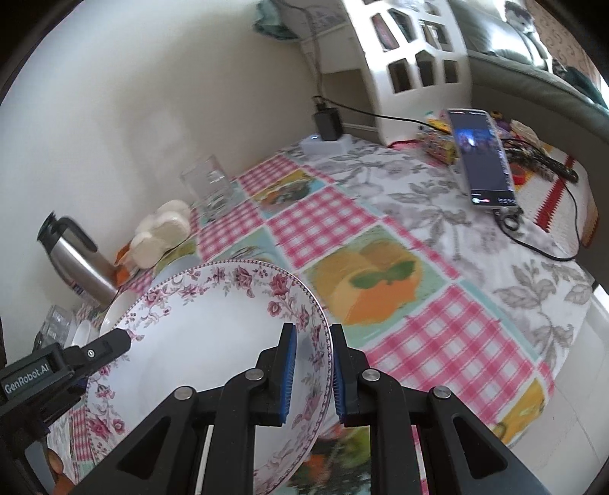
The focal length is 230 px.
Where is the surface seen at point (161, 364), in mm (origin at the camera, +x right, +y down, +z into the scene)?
(-119, 77, 150)

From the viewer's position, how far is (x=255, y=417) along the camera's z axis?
0.209 ft

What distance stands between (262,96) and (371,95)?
31.4cm

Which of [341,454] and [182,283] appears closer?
[341,454]

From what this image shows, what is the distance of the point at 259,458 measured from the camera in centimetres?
9.7

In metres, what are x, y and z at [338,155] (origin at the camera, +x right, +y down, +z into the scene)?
(0.062, -0.231, 0.440)

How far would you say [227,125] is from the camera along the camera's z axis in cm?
50.9

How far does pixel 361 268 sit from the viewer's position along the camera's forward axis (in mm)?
249

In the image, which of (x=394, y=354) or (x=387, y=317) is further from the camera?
(x=387, y=317)

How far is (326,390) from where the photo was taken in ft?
0.30

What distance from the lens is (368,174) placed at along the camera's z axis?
361 millimetres

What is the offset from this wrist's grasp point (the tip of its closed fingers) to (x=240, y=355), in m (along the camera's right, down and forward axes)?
(-0.048, 0.023, 0.018)

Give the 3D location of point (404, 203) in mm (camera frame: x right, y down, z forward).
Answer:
(129, -87, 288)

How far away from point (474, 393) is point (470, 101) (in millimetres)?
732

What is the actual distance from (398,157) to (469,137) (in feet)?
0.51

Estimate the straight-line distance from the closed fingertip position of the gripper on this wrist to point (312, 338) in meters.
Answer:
0.008

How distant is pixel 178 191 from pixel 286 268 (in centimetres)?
47.9

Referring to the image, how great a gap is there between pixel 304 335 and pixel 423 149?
0.42m

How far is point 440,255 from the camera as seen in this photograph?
22.3cm

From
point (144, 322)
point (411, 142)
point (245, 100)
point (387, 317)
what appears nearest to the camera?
point (144, 322)

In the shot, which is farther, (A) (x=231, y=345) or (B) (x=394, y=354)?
(B) (x=394, y=354)

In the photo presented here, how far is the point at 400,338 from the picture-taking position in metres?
0.19

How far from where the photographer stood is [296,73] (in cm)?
48.1

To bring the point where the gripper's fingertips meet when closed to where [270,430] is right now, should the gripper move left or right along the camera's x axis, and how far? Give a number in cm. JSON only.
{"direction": "left", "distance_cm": 2.2}

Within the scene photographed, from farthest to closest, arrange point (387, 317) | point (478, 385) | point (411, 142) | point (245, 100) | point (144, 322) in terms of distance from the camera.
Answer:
point (245, 100) > point (411, 142) > point (387, 317) > point (144, 322) > point (478, 385)

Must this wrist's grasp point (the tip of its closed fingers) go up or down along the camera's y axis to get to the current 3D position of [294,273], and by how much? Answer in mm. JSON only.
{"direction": "up", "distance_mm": 31}

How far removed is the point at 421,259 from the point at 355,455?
7.79 inches
